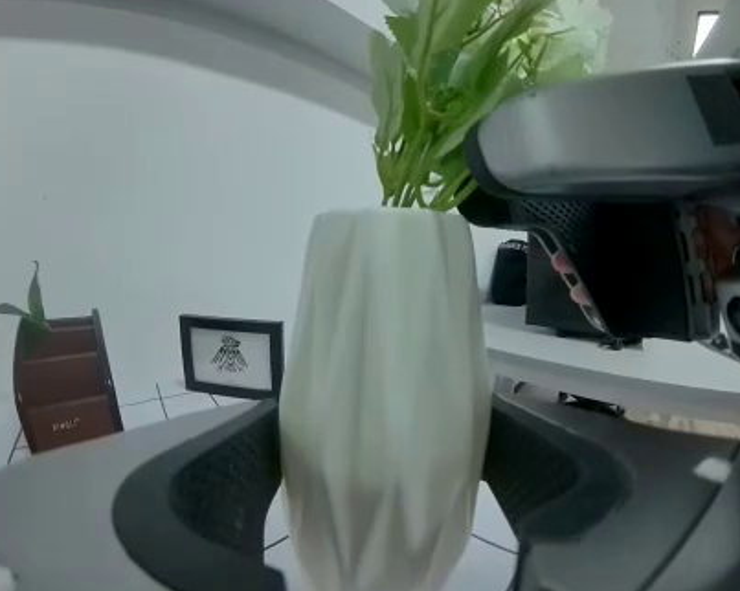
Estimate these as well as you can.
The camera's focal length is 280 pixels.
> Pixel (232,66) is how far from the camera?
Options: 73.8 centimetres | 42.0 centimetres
42.0 centimetres
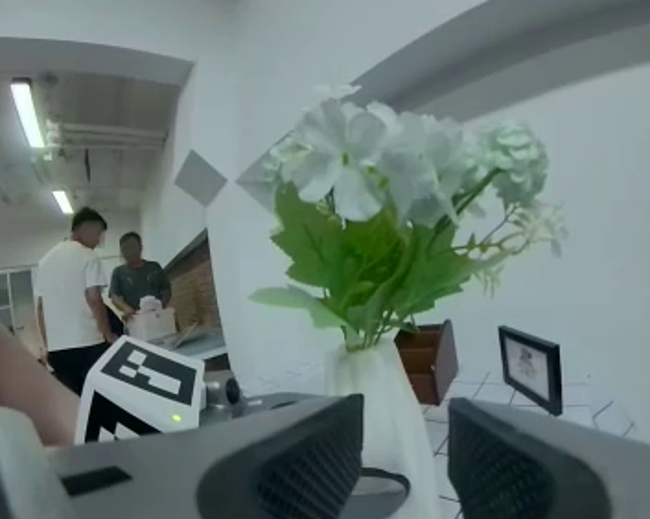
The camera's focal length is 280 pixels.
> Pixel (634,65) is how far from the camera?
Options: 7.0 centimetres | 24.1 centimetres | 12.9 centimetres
24.1 centimetres
